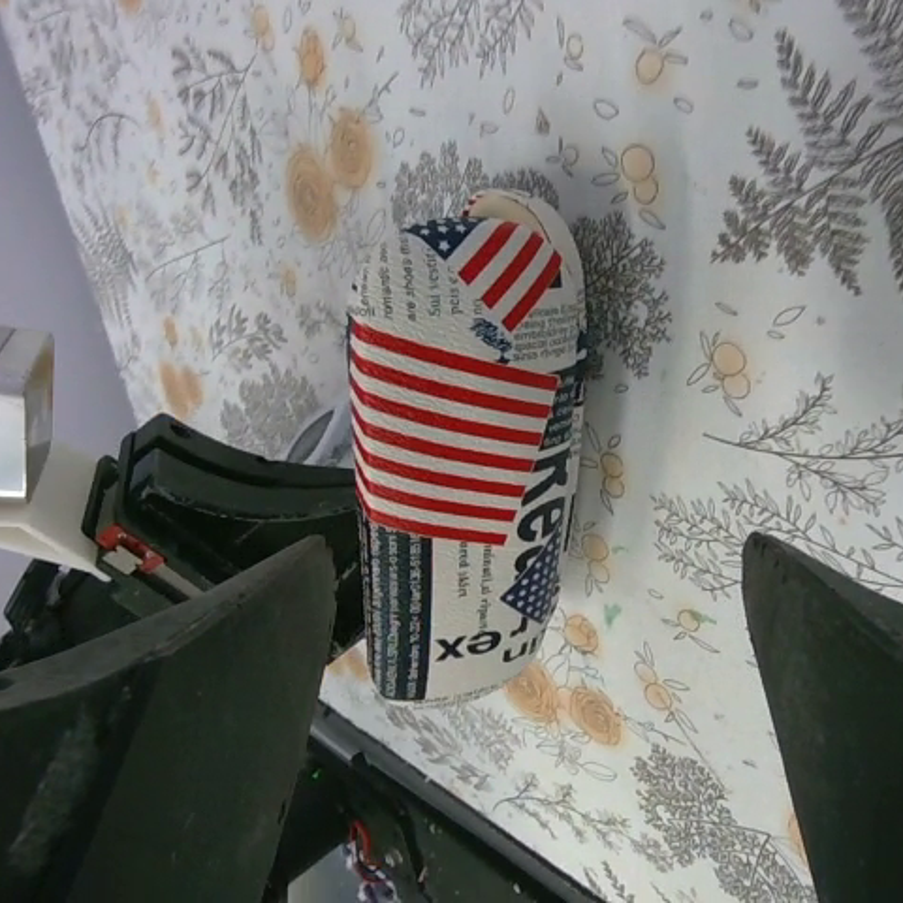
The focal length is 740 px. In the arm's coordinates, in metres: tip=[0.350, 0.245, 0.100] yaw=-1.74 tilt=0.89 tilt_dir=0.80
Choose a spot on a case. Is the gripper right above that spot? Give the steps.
Case: pixel (469, 452)
Going straight down, the gripper lands at: (763, 438)
Error right in the picture ≈ -0.049 m
Error up in the picture ≈ 0.001 m
Picture right, in the arm's axes = (cos(yaw), sin(yaw)) = (cos(-1.74), sin(-1.74)) = (-0.168, -0.986)
Picture up, in the arm's axes = (-sin(yaw), cos(yaw)) = (0.986, -0.168)
Move = error right × picture right + error up × picture up = -0.049 × (-0.168, -0.986) + 0.001 × (0.986, -0.168) = (0.009, 0.048) m
New position = tip + move = (0.350, 0.245) + (0.009, 0.048) = (0.359, 0.293) m
Length of the move = √(0.009² + 0.048²) = 0.049 m
Lined up (within 0.02 m)? 0.049 ≥ 0.02, so no
